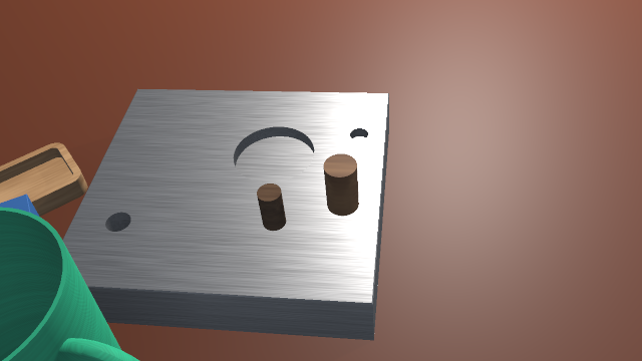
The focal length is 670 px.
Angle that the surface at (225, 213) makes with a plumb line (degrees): 90
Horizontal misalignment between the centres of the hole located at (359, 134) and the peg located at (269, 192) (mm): 75
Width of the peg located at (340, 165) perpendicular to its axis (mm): 16
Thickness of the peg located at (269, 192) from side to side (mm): 11
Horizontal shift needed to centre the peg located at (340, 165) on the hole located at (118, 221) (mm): 112
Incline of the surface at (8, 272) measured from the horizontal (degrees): 90
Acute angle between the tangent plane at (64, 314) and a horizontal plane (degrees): 90
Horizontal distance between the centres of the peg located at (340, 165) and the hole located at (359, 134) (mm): 52
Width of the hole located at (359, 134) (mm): 10
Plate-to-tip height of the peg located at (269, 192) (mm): 21
